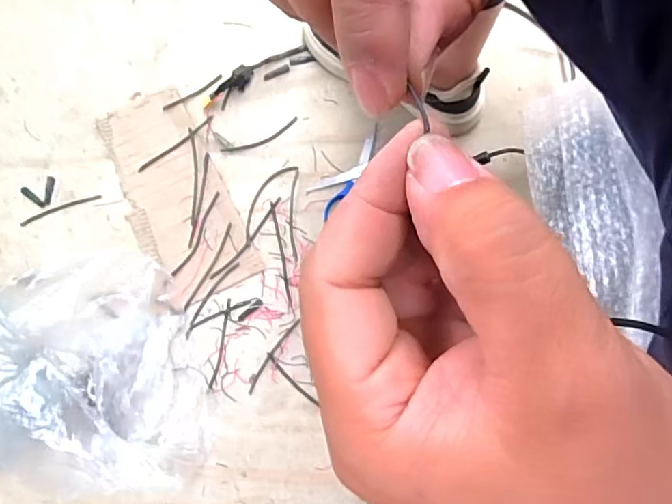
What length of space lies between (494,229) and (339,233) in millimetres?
36

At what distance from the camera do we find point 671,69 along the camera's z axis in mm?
346

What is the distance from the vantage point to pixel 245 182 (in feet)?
2.35

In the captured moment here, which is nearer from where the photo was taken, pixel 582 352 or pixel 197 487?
pixel 582 352

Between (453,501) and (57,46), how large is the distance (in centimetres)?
84.7

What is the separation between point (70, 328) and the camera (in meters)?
0.62

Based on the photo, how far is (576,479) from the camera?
0.09 metres

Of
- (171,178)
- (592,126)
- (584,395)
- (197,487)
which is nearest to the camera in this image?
(584,395)

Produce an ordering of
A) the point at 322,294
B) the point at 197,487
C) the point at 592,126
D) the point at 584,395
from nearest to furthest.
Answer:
the point at 584,395, the point at 322,294, the point at 592,126, the point at 197,487

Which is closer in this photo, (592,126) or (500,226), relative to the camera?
(500,226)

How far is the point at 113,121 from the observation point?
73.1 centimetres

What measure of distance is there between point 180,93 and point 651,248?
61.7 cm

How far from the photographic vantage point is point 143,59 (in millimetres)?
754

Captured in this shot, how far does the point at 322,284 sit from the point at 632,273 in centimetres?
44.4

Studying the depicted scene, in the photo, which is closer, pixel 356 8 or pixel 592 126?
pixel 356 8

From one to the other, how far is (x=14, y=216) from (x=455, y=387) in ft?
2.51

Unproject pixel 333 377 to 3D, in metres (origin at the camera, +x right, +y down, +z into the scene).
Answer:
(-0.001, 0.027, 0.112)

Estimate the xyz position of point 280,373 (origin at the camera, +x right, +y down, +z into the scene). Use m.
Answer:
(-0.072, 0.157, 0.669)

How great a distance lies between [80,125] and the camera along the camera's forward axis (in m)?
0.73

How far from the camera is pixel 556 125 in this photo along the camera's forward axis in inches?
21.25

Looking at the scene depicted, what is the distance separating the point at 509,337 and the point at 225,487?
2.100ft

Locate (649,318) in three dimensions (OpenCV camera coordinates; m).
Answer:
(0.263, 0.056, 0.437)

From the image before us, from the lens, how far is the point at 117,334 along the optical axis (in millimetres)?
658
